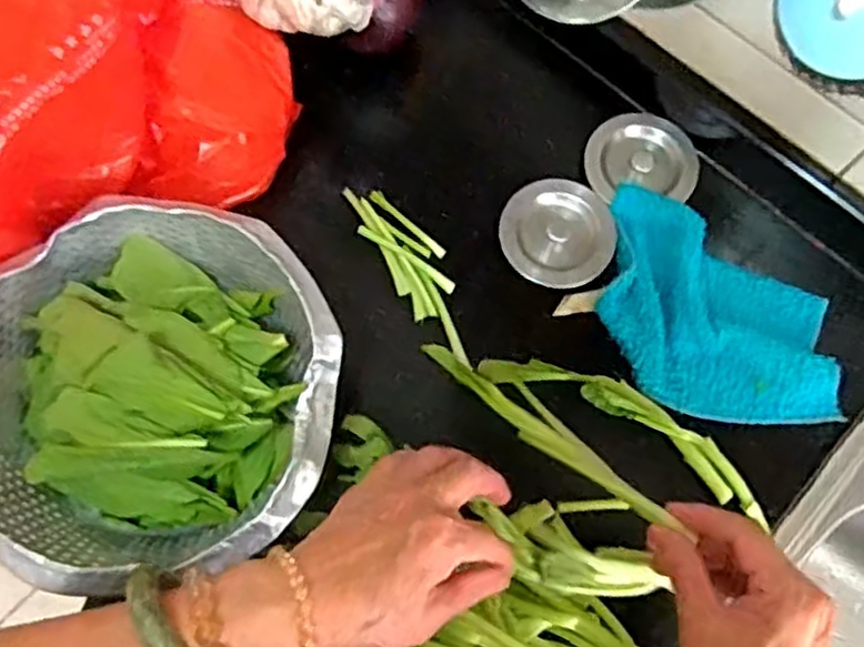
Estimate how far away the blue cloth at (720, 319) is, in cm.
58.5
